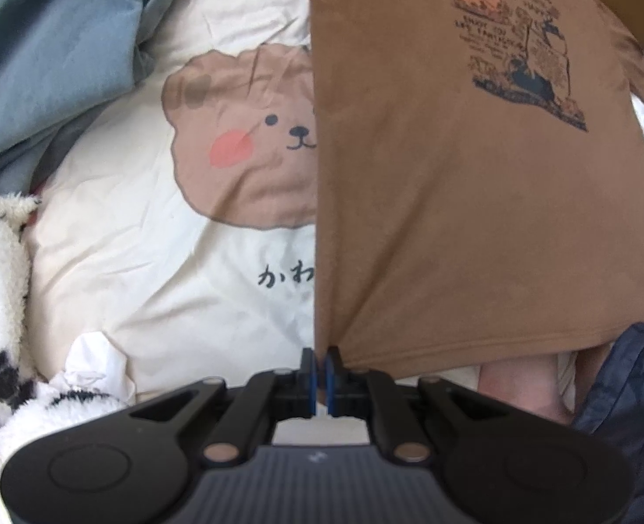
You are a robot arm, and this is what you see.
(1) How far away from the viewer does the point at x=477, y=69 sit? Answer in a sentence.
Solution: The distance between the lens and the point at x=477, y=69 is 259 millimeters.
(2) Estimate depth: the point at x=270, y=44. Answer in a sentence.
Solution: The point at x=270, y=44 lies at roughly 262 millimeters from the camera.
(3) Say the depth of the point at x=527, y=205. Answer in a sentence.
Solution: In camera coordinates, the point at x=527, y=205 has a depth of 255 millimeters.
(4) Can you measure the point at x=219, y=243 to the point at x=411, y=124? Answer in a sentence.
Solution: Measured in 3D, the distance from the point at x=219, y=243 to the point at x=411, y=124 is 185 millimeters.
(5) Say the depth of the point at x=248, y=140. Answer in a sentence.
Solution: The depth of the point at x=248, y=140 is 268 millimeters.
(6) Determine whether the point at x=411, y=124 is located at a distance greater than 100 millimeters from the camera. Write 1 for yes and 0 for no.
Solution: 1
